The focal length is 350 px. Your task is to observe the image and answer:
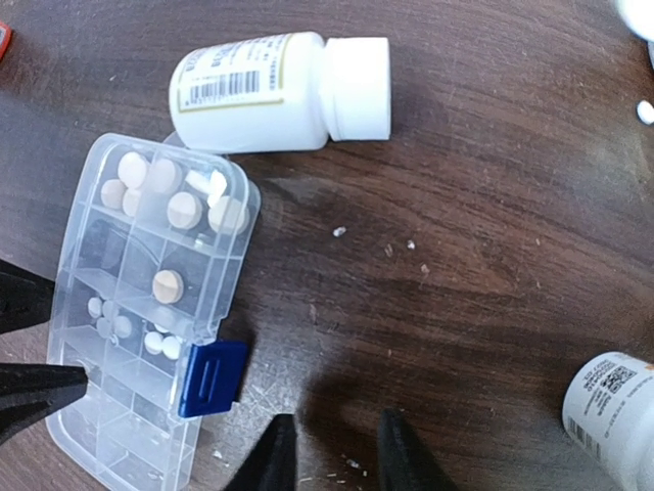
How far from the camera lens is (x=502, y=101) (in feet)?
0.32

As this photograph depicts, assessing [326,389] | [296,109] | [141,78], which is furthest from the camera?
[141,78]

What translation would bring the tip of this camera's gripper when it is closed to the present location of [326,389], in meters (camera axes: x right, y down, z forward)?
(-0.003, -0.010, 0.008)

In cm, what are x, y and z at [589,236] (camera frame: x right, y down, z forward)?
(8.2, -0.2, 8.9)

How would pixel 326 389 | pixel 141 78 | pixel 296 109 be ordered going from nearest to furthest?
pixel 296 109 < pixel 326 389 < pixel 141 78

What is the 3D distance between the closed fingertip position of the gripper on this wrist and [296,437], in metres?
0.02

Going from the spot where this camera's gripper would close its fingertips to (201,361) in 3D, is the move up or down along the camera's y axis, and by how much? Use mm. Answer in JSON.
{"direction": "up", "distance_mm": 21}

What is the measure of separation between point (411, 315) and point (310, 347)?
0.03m

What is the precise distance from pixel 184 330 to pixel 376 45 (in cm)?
9.8

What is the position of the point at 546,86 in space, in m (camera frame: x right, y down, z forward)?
(0.074, -0.054, 0.095)

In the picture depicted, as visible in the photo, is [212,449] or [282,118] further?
[212,449]

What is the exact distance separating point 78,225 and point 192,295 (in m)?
0.06

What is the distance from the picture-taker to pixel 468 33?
0.10 m

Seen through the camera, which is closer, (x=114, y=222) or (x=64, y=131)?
(x=114, y=222)

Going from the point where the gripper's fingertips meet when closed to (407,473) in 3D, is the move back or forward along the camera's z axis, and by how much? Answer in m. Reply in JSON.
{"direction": "back", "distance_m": 0.028}

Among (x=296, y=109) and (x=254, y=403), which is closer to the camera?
(x=296, y=109)

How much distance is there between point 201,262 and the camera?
106 millimetres

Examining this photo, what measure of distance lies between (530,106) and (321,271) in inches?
3.44

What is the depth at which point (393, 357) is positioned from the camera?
0.10 meters

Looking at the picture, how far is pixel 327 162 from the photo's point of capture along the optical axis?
106mm

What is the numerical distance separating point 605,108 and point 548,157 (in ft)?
0.12

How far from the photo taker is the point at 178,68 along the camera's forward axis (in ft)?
0.27

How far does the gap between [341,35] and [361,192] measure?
6.0cm

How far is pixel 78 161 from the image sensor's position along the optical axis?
127 mm

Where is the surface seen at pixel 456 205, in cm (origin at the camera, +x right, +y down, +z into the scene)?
(3.7, -1.1, 9.8)

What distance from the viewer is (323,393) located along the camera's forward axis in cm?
10.0

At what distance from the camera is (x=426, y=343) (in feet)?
0.32
